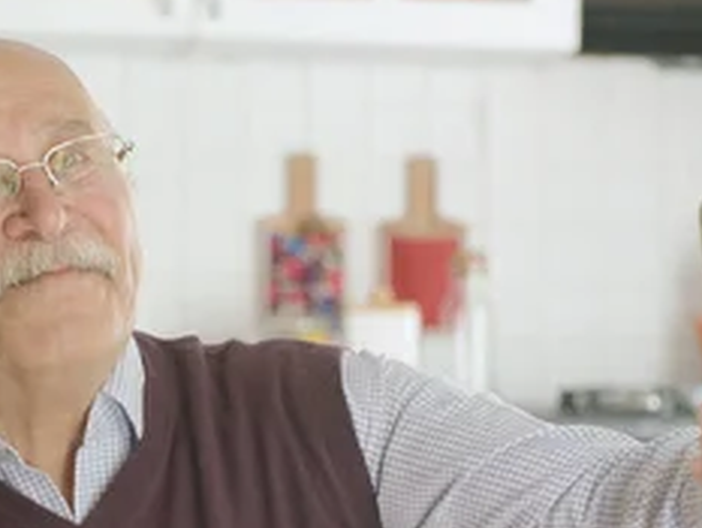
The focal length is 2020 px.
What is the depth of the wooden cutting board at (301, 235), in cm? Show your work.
Endpoints: (298, 152), (305, 338)
True size ≈ 38.7 cm
Size in the image = √((305 - 298)² + (338 - 152)²) = 186 px
Depth = focal length × true size / size in the image = 2020 × 38.7 / 186 = 420.3 cm
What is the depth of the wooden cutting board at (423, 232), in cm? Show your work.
Endpoints: (427, 155), (427, 330)
True size ≈ 36.3 cm
Size in the image = 330 - 155 = 175 px
Depth = focal length × true size / size in the image = 2020 × 36.3 / 175 = 419.0 cm
